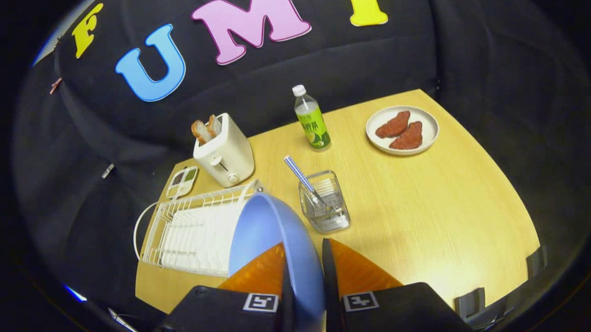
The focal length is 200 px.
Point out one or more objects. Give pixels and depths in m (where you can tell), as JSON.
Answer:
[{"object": "spoon", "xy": [300, 176]}, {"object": "clear mesh basket", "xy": [326, 204]}, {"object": "small tray", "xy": [183, 180], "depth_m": 0.705}, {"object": "green-labelled bottle", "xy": [311, 119], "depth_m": 0.473}, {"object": "wooden table", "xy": [425, 219], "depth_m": 0.315}, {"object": "light blue plate", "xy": [265, 225]}]

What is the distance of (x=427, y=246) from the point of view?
277mm

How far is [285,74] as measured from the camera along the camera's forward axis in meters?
0.643

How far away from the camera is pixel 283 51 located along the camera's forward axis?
57.7cm

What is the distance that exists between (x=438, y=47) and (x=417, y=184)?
753 mm

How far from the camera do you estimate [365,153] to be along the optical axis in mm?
495

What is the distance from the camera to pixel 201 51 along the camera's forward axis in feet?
1.741

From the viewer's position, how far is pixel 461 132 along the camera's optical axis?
40.8 centimetres

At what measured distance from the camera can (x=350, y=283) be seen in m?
0.081

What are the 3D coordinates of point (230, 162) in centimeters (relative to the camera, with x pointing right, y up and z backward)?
(-17.7, 1.0, -53.4)

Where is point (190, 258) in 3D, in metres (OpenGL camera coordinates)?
(-0.288, -0.287, -0.440)

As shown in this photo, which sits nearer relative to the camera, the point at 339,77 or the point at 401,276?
the point at 401,276

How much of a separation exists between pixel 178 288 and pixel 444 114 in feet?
3.142

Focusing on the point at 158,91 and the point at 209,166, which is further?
the point at 158,91

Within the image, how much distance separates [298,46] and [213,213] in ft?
2.151

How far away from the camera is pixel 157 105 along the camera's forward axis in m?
0.652

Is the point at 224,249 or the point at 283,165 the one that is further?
the point at 283,165

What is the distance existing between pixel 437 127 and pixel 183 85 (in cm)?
83.7
